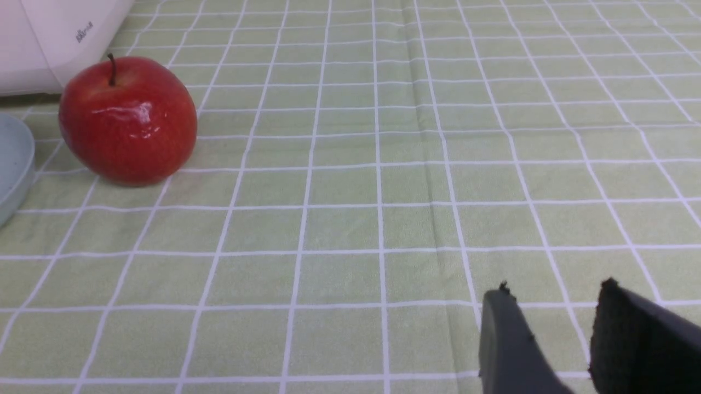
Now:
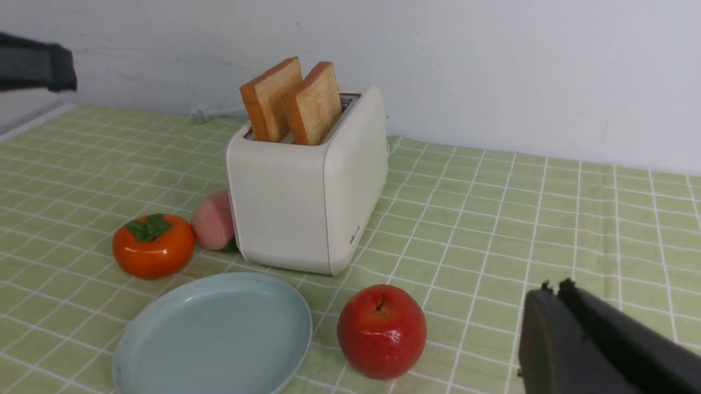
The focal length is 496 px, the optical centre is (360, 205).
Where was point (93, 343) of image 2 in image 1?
out of view
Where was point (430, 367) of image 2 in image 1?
[214, 159]
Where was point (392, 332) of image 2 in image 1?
[134, 103]
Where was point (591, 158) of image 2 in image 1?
out of view
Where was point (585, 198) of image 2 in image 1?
out of view
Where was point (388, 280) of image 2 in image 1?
hidden
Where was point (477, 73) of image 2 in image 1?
out of view
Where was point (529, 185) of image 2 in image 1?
out of view
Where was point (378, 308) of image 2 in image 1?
[111, 82]
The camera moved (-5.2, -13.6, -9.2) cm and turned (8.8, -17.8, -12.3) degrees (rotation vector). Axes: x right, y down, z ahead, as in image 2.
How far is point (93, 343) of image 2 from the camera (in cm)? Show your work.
In image 1: out of view, so can't triangulate
Estimated depth ≈ 51.1 cm
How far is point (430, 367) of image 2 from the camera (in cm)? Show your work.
In image 1: (214, 159)
Lens distortion: small
With the camera's turn undone = (214, 159) rotated by (-8.8, 17.8, 12.3) degrees = (376, 223)
Disparity in y = 223 - 367 = -144 px
Pixels from centre = 223 - 205 = 18 px
Depth = (focal length * move down - pixels from centre * move ahead) / disparity = (496 * (-13.6) - 18 * (-9.2)) / (-144) = (-6745.6 - (-165.6)) / (-144) = -6580 / (-144) = 45.7 cm
